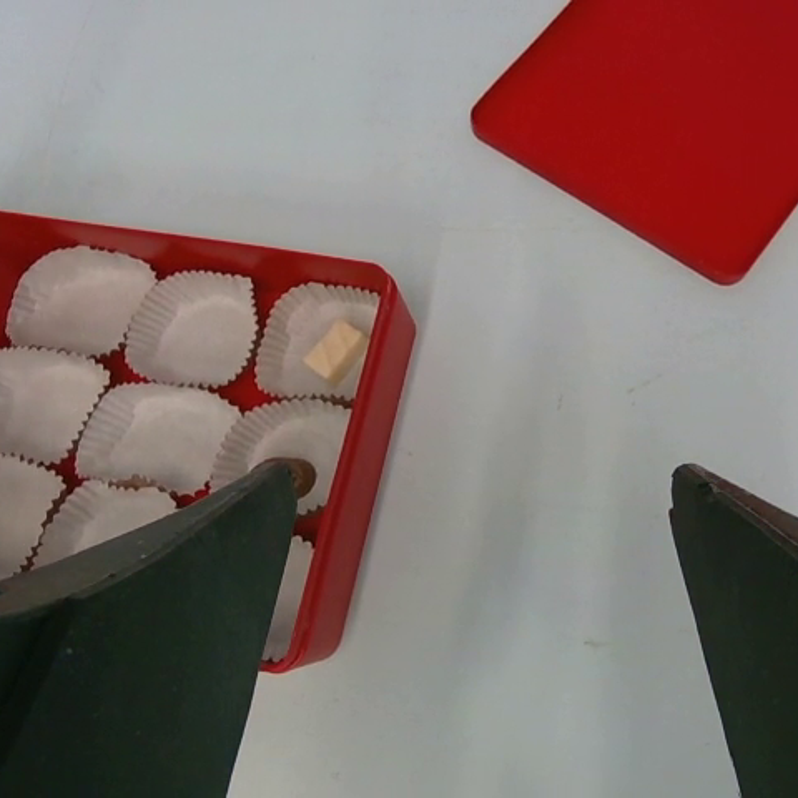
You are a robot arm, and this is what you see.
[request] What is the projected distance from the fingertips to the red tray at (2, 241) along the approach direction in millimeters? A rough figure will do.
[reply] Approximately 227mm.
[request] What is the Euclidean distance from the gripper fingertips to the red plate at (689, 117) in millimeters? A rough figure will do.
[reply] Approximately 345mm.
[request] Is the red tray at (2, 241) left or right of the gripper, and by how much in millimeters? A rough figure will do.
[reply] 279mm left.
